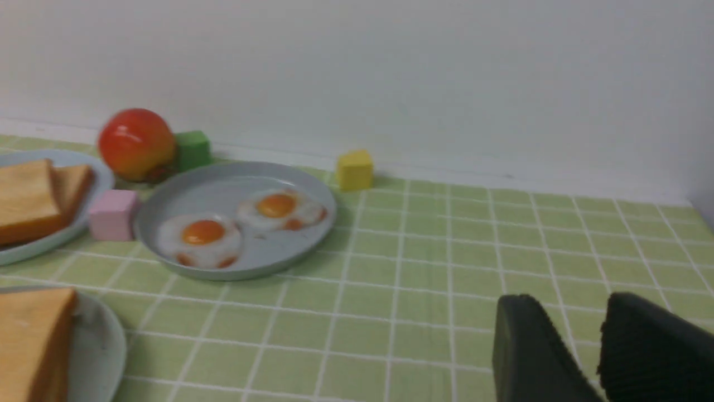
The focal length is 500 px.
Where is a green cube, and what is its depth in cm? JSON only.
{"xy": [194, 146], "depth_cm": 56.6}
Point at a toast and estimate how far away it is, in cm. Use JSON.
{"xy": [35, 311], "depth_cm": 33.9}
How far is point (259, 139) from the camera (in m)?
0.631
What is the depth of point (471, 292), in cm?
44.2
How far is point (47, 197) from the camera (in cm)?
45.9
